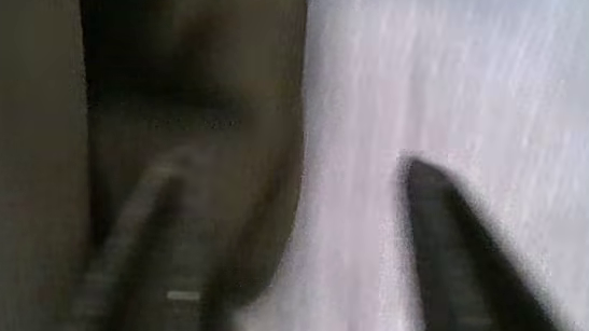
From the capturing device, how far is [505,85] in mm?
183

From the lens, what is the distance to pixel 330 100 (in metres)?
0.179

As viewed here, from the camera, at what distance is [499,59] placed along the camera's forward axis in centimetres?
18.1

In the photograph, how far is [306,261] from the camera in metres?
0.188

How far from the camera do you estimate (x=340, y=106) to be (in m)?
0.180

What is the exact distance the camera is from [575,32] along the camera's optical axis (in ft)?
0.592

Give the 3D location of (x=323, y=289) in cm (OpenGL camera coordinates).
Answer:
(0.8, -3.4, -19.1)

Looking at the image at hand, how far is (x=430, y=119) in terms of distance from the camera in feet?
0.601

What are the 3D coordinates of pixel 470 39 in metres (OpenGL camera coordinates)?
(0.044, 0.032, -0.180)

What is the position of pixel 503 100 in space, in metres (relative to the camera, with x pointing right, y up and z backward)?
(0.053, 0.016, -0.183)

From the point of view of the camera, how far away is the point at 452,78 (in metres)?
0.181

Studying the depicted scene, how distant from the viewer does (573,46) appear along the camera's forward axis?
18.1cm
